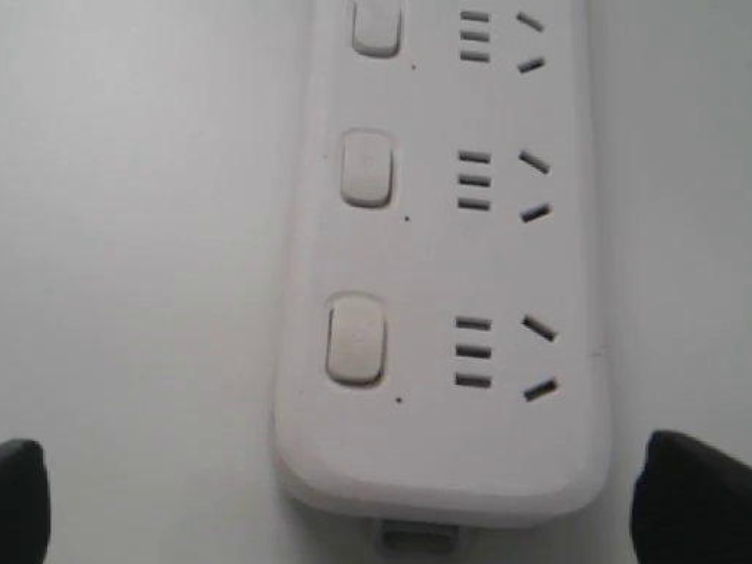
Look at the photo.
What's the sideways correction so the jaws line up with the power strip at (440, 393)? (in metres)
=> 0.019 metres to the right.
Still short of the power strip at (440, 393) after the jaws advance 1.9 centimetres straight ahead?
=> Yep.
